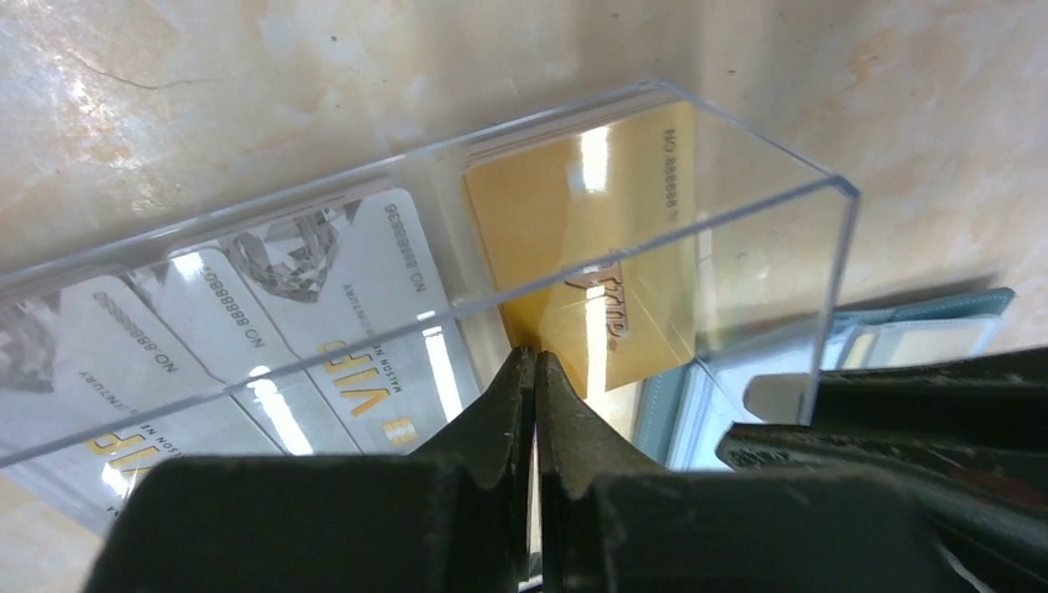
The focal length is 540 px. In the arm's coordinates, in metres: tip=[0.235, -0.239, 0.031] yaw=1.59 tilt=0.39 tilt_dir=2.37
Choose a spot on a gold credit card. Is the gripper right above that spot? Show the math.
Gold credit card: pixel (580, 194)
Going straight down, the gripper lands at: (515, 326)
Offset right in the picture ≈ 0.011 m
Offset up in the picture ≈ 0.049 m
Picture right, in the arm's axes = (cos(yaw), sin(yaw)) = (cos(1.59), sin(1.59)) = (-0.019, 1.000)
Picture up, in the arm's axes = (-sin(yaw), cos(yaw)) = (-1.000, -0.019)
Move = offset right × picture right + offset up × picture up = 0.011 × (-0.019, 1.000) + 0.049 × (-1.000, -0.019) = (-0.049, 0.010) m
New position = tip + move = (0.235, -0.239) + (-0.049, 0.010) = (0.186, -0.229) m
Length of the move = √((-0.049)² + 0.010²) = 0.050 m
Lined up (within 0.02 m)? 0.050 ≥ 0.02, so no
